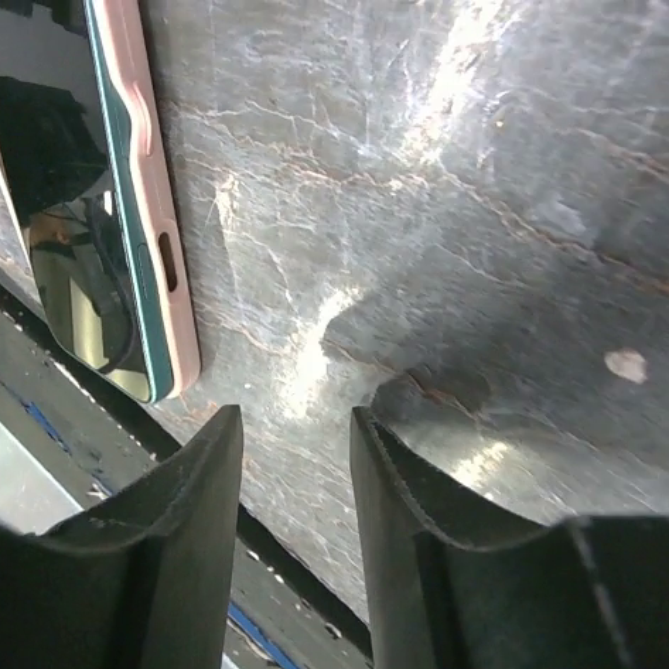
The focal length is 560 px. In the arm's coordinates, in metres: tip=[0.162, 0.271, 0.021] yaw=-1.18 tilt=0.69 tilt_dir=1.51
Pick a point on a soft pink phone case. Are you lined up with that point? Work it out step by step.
Soft pink phone case: at (173, 310)
Going straight down, the gripper lands at: (325, 393)
Offset right in the image ≈ -0.050 m
Offset up in the image ≈ 0.014 m
Image right, in the arm's axes = (cos(yaw), sin(yaw)) = (cos(-1.18), sin(-1.18)) = (0.381, -0.925)
Image up, in the arm's axes = (-sin(yaw), cos(yaw)) = (0.925, 0.381)
Move = offset right × image right + offset up × image up = -0.050 × (0.381, -0.925) + 0.014 × (0.925, 0.381) = (-0.006, 0.052) m
Goal = tip + move = (0.162, 0.271) + (-0.006, 0.052) = (0.156, 0.323) m
Length of the move = √((-0.006)² + 0.052²) = 0.052 m
Lined up (within 0.02 m)? 0.052 ≥ 0.02, so no
